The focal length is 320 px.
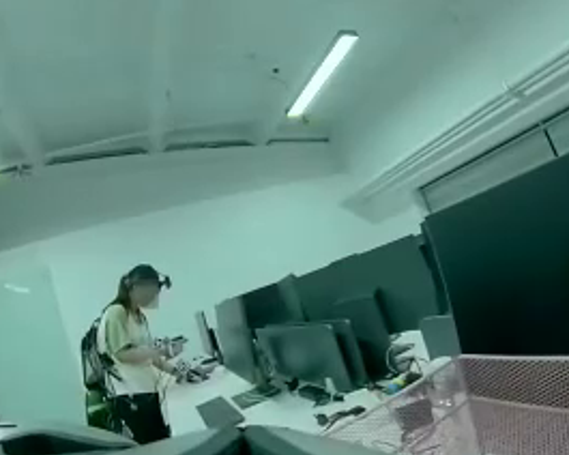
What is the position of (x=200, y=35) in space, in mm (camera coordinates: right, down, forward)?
(-698, -1696, 2585)

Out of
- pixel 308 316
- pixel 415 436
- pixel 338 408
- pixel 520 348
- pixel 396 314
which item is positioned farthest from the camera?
pixel 308 316

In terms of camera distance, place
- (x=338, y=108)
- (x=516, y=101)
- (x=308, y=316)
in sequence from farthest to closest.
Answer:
(x=338, y=108) → (x=516, y=101) → (x=308, y=316)

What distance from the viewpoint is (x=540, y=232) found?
0.276 metres

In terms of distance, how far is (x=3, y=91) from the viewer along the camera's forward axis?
2118 mm

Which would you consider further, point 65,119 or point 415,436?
point 65,119

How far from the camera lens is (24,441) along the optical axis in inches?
5.66

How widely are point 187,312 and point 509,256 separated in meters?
3.292

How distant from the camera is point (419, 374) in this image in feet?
2.850

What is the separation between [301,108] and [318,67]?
0.566 m

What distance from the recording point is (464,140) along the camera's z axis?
3.099 m

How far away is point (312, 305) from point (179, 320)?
91.18 inches

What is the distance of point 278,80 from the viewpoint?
3.493 m

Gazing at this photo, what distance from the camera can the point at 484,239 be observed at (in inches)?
13.12

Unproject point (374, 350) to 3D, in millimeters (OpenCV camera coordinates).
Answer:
(314, 417, 1053)

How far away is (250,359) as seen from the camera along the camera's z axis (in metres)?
1.096

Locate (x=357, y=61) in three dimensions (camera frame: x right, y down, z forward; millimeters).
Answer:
(849, -1897, 3516)

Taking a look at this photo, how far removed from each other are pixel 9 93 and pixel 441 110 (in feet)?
13.544

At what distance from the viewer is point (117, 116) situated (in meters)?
3.130

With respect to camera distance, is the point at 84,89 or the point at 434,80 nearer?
the point at 84,89

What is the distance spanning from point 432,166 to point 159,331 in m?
3.461

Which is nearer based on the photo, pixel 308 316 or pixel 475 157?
pixel 308 316

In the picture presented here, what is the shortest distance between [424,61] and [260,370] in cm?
344.2
